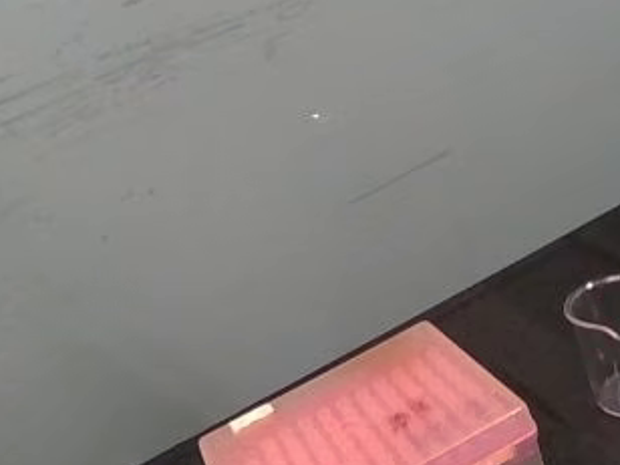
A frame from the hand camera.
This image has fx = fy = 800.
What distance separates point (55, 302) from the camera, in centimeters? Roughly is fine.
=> 65 centimeters.
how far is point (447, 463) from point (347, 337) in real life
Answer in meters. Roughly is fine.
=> 0.46 meters.
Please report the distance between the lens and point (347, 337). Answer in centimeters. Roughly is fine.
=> 75 centimeters.
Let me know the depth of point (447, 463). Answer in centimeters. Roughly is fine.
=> 29 centimeters.
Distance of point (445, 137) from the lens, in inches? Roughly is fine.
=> 28 inches.
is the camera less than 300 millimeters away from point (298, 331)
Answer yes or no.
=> No.
